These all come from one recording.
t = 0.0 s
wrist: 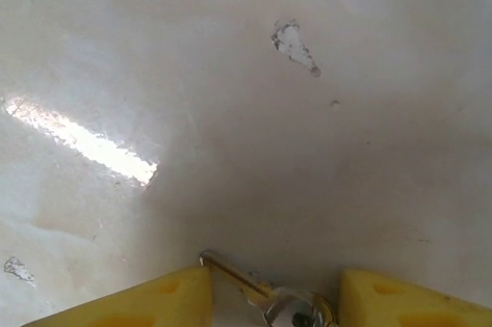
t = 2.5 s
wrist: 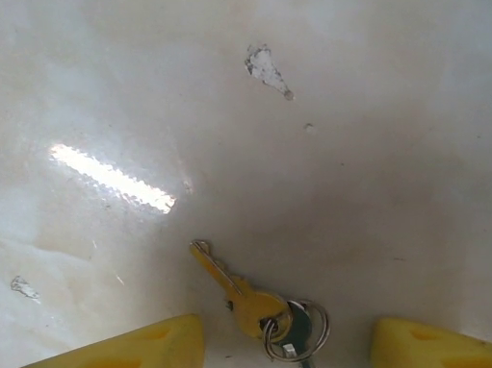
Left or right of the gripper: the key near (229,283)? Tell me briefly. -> Left, no doubt.
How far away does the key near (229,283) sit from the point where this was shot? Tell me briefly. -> Maybe 8.9 cm.
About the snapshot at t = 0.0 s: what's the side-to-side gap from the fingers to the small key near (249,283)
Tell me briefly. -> About 0.6 cm left, I think.
